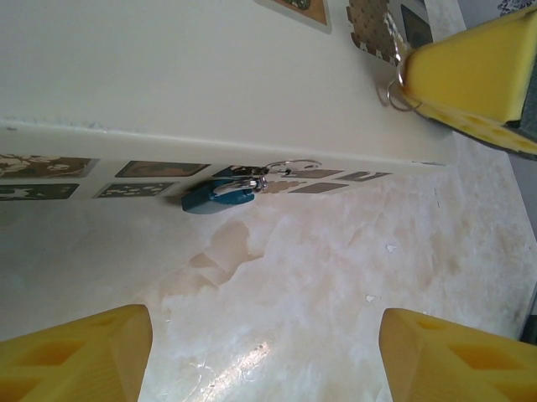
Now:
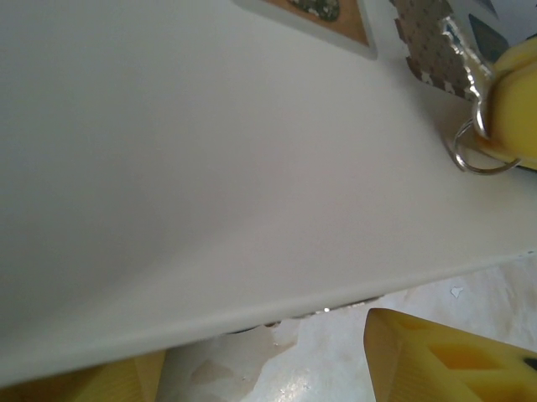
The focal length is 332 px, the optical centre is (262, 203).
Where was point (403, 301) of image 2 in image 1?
[347, 245]
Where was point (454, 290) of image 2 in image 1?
[389, 246]
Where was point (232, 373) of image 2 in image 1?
[216, 265]
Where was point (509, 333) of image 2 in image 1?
[428, 287]
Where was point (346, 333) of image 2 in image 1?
[300, 258]
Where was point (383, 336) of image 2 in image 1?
on the gripper
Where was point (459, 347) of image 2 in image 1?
on the gripper
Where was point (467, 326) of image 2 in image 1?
[395, 274]
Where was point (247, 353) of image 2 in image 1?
[228, 255]
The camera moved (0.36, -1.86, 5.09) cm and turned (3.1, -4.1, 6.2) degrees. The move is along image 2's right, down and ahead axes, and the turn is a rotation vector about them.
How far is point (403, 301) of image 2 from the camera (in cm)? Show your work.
In image 1: (347, 245)
Lens distortion: small
With the camera's turn undone = (347, 245) rotated by (-3.1, 4.1, -6.2) degrees = (379, 253)
Parallax in y = 253 − 301 = -48 px
Pixels from centre = 253 − 203 = 50 px
Depth = (focal length × move down − pixels from centre × move ahead) / parallax = (332 × (-1.86) − 50 × 5.09) / (-48) = (-617.52 − 254.5) / (-48) = -872.02 / (-48) = 18.2 cm
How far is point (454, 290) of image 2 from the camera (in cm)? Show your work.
In image 1: (389, 246)
Lens distortion: small
With the camera's turn undone = (389, 246) rotated by (-3.1, 4.1, -6.2) degrees = (423, 250)
Parallax in y = 250 − 290 = -40 px
Pixels from centre = 250 − 203 = 47 px
Depth = (focal length × move down − pixels from centre × move ahead) / parallax = (332 × (-1.86) − 47 × 5.09) / (-40) = (-617.52 − 239.23) / (-40) = -856.75 / (-40) = 21.4 cm
